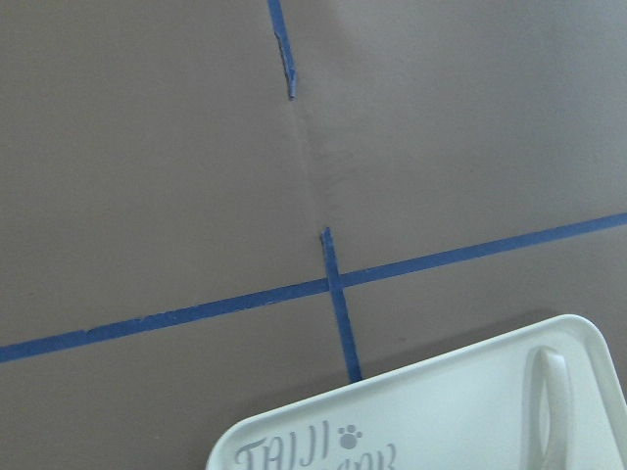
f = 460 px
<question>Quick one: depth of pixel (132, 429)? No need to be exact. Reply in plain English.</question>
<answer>It's roughly 28 centimetres from the lens.</answer>
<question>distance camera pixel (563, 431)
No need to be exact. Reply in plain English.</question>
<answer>The camera is 34 centimetres from pixel (563, 431).</answer>
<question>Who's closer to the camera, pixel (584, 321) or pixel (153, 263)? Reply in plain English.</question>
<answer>Looks like pixel (153, 263).</answer>
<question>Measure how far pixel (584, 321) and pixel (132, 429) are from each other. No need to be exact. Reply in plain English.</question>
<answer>Approximately 33 centimetres.</answer>
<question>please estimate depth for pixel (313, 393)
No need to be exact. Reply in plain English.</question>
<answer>Estimated at 31 centimetres.</answer>
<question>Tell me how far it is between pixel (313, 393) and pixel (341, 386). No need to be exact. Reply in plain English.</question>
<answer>Roughly 2 centimetres.</answer>
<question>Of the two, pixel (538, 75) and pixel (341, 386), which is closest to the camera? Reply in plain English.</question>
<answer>Pixel (341, 386), I think.</answer>
